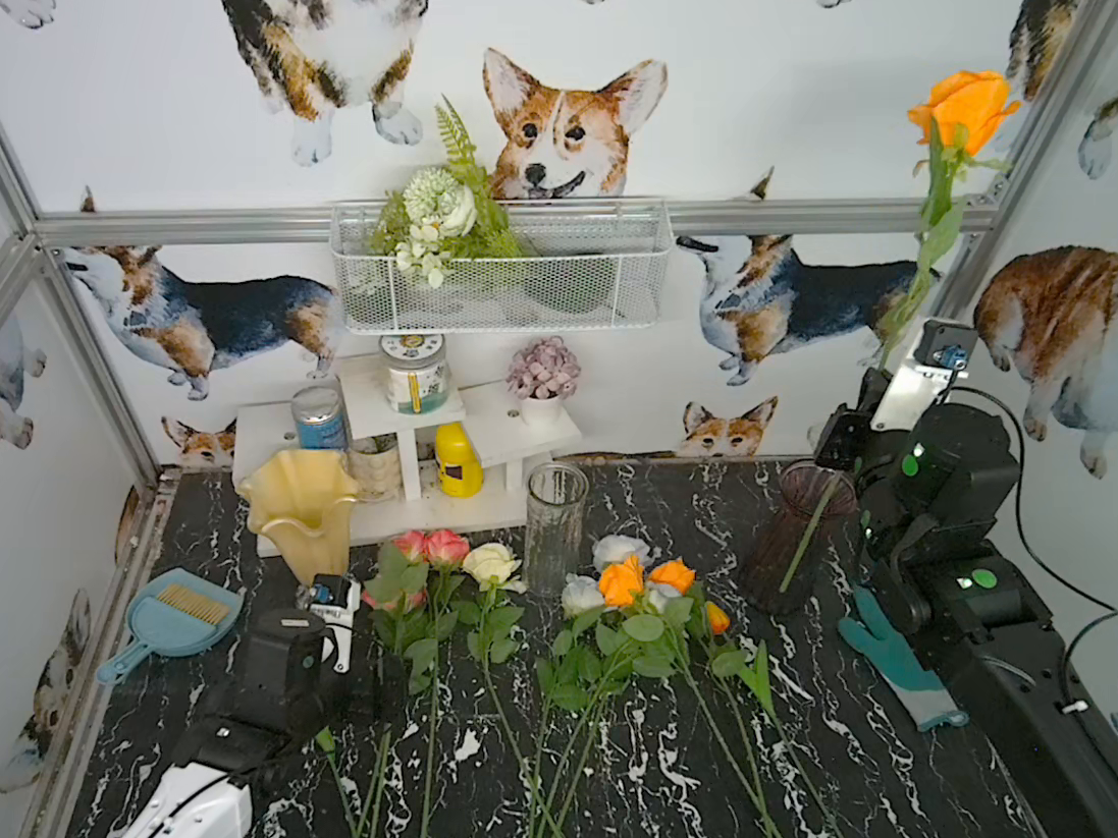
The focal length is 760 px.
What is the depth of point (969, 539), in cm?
53.6
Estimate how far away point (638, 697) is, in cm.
97.4
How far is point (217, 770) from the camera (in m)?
0.56
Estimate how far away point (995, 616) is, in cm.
50.5
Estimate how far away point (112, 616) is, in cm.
111.9
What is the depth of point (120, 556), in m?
1.19
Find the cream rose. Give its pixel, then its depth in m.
(491, 569), 1.059 m
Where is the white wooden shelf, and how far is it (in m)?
(463, 464), 1.112 m
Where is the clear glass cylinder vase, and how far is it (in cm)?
(555, 502), 94.1 cm
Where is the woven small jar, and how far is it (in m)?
(375, 461), 1.137 m
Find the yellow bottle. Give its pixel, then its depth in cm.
(462, 470), 112.2 cm
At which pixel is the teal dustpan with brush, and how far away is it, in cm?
(175, 612), 105.2 cm
